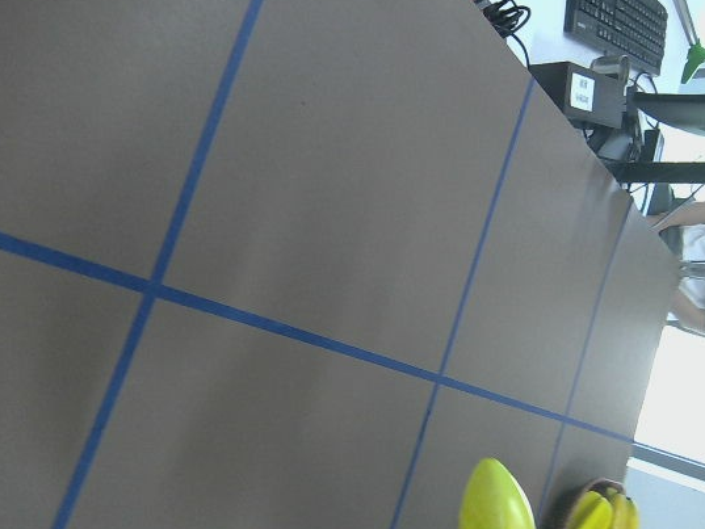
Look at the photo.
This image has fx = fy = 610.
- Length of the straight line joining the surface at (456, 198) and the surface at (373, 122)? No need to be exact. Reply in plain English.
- Taking depth into account, the surface at (456, 198) and the surface at (373, 122) are 16cm apart.
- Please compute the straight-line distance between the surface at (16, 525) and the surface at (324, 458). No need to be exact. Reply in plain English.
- As the crow flies, the surface at (16, 525) to the surface at (324, 458) is 28cm.
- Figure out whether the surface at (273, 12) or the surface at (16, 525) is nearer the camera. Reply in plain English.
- Between the surface at (16, 525) and the surface at (273, 12), the one that comes first in depth is the surface at (16, 525).
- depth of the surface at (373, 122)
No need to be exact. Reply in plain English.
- The estimated depth of the surface at (373, 122) from the camera is 58cm.
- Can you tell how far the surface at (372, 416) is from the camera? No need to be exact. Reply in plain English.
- The surface at (372, 416) has a depth from the camera of 64cm.
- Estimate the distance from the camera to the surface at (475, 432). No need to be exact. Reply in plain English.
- Along the camera's viewing axis, the surface at (475, 432) is 80cm out.
